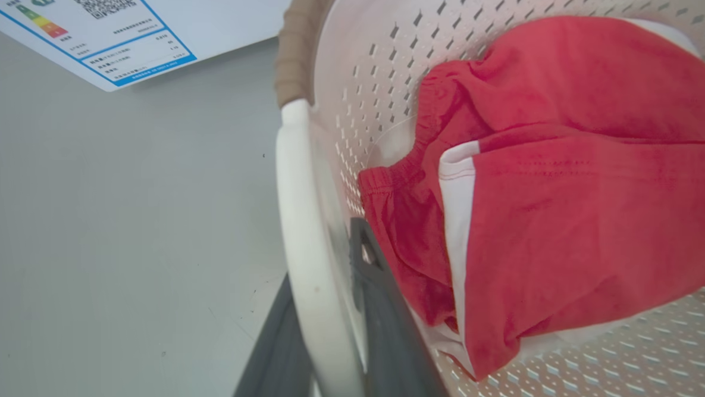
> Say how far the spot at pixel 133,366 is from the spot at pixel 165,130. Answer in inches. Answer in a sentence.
The actual distance between the spot at pixel 133,366 and the spot at pixel 165,130 is close to 6.9 inches.
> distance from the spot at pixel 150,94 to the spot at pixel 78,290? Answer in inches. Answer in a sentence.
The straight-line distance between the spot at pixel 150,94 and the spot at pixel 78,290 is 6.4 inches.
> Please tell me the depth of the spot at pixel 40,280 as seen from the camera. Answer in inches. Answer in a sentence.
From where the picture was taken, the spot at pixel 40,280 is about 8.5 inches away.
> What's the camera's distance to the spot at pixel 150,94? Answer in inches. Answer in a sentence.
From the viewpoint of this photo, the spot at pixel 150,94 is 8.8 inches away.
